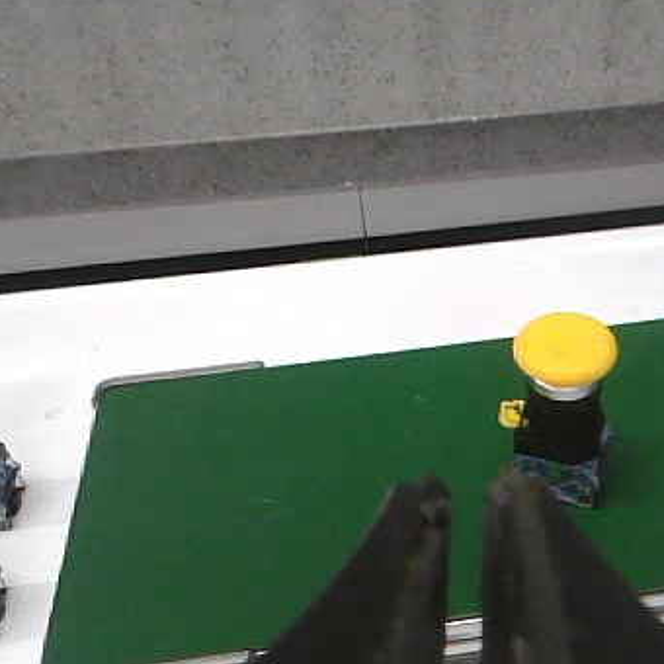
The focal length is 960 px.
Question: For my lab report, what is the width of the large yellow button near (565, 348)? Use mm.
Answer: 38 mm.

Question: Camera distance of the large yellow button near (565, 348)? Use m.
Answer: 0.352 m.

